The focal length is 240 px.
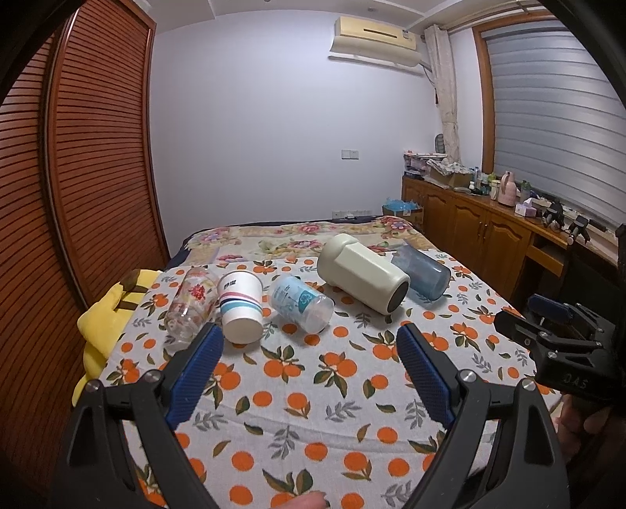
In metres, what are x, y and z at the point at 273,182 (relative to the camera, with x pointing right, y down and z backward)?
(-0.350, -0.713, -2.119)

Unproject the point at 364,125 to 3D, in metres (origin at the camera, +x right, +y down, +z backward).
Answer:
(0.513, -1.285, -2.007)

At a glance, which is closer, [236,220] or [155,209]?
[155,209]

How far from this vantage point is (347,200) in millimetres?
2327

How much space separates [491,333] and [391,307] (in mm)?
179

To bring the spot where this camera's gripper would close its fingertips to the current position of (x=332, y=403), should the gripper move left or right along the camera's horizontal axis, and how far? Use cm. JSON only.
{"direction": "right", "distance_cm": 2.2}

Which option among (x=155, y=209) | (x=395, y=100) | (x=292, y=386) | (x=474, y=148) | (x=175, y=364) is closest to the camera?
(x=175, y=364)

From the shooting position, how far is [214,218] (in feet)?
7.081

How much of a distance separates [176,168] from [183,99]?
2.194 feet

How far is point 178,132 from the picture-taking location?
1715mm

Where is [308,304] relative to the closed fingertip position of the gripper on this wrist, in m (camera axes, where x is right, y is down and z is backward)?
(-0.003, 0.020, -0.163)

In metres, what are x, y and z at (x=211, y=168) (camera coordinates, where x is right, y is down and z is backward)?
(-0.909, -0.834, -1.945)

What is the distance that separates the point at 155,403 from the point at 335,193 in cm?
234.1

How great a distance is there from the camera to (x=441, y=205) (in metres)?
1.742

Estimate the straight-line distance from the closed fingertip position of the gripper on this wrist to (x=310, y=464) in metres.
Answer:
0.146

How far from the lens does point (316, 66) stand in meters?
1.673

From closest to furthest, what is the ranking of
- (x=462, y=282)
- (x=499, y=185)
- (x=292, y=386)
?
(x=292, y=386)
(x=462, y=282)
(x=499, y=185)

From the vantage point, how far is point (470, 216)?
143.7 centimetres

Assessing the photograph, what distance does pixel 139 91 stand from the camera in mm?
735

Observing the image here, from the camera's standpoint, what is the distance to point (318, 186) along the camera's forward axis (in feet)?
7.272

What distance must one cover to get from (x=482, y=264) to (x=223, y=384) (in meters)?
1.715

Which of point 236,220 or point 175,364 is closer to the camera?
point 175,364

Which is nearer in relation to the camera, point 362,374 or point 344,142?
point 362,374

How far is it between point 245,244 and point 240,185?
106.9 centimetres

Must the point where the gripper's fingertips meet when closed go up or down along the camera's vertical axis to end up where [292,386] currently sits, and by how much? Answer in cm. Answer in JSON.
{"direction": "down", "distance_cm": 10.3}

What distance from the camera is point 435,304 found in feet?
1.193

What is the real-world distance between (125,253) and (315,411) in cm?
99.4
